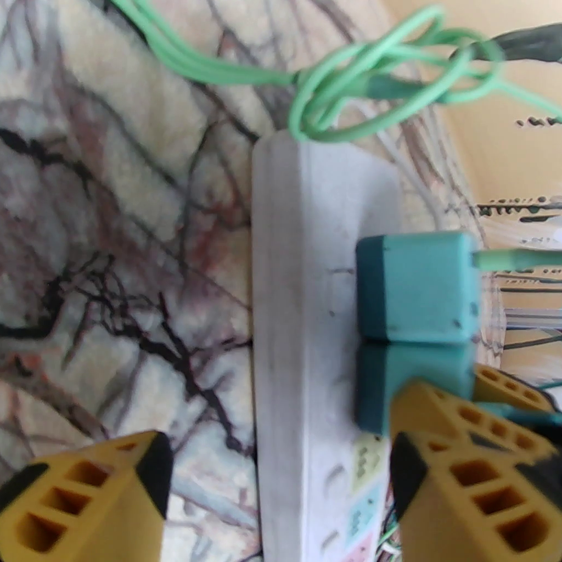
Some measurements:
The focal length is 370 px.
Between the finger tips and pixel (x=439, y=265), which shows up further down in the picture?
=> The finger tips
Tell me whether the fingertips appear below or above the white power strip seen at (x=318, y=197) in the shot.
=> Below
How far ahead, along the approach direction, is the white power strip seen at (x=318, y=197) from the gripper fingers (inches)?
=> 2.4 inches
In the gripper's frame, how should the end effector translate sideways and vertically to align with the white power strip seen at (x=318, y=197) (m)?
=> Right by 0.020 meters and up by 0.048 meters
